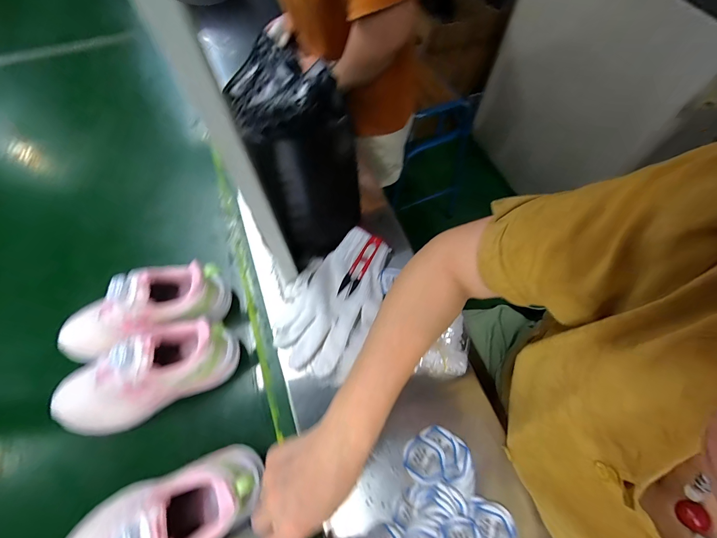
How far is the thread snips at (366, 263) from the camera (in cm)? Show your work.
Edges: (374, 236), (340, 293)
True span across the view ≈ 9.9 cm
Apparent span = √((374 - 340)² + (293 - 236)²) = 66 px
Focal length ≈ 320 px
Distance = focal length · true span / apparent span = 320 · 9.9 / 66 = 48.0 cm
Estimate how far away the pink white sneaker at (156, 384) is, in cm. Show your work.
Edges: (53, 420), (231, 333)
True span across the view ≈ 24.3 cm
Apparent span = √((231 - 53)² + (420 - 333)²) = 198 px
Distance = focal length · true span / apparent span = 320 · 24.3 / 198 = 39.3 cm
